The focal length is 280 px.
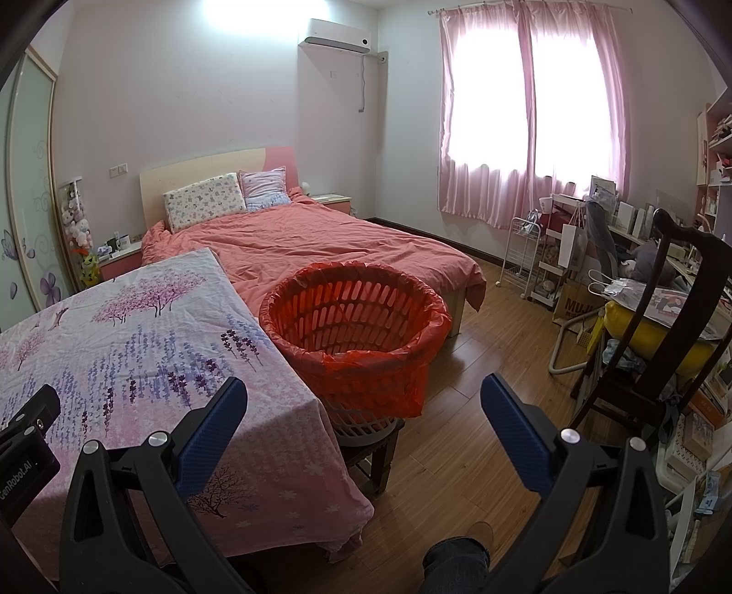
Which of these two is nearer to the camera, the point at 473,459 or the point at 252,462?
the point at 252,462

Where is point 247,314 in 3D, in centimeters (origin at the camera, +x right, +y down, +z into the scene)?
(-16.4, 2.2, 36.4)

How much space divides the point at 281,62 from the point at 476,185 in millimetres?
2248

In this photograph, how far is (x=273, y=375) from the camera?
0.878 feet

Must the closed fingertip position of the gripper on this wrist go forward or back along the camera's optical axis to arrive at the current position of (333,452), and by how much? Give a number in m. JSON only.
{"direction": "forward", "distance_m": 0.137}

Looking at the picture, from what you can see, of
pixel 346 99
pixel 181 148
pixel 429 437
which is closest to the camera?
pixel 429 437

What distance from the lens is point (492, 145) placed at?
79.13 inches

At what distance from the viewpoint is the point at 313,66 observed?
84.22 inches

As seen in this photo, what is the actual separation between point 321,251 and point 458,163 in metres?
1.81

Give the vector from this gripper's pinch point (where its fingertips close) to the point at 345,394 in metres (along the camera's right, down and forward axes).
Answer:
(-0.026, 0.077, 0.190)

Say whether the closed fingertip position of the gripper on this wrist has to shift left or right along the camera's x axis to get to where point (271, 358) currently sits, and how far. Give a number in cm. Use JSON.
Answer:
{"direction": "left", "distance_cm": 10.3}

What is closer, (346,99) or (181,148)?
(181,148)

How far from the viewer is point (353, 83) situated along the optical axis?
2514mm

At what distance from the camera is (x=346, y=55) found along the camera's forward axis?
227.6 cm

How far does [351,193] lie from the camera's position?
10.301 feet

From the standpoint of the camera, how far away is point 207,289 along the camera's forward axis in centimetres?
42.4

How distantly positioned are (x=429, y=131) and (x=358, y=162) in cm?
92.4

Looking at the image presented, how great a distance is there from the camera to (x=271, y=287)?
0.98 m

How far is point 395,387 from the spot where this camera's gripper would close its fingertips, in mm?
224

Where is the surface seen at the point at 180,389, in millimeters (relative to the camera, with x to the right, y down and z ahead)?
(-195, 96, 238)

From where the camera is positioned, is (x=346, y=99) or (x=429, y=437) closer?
(x=429, y=437)

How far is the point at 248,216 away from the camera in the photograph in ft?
6.51

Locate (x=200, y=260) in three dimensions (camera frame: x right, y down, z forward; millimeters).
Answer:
(-369, -83, 548)

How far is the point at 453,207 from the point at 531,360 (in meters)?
1.73

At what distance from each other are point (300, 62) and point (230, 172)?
4.585ft

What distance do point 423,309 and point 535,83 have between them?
2.34 m

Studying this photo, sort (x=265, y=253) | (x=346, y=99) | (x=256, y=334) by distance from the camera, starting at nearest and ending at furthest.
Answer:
(x=256, y=334), (x=265, y=253), (x=346, y=99)
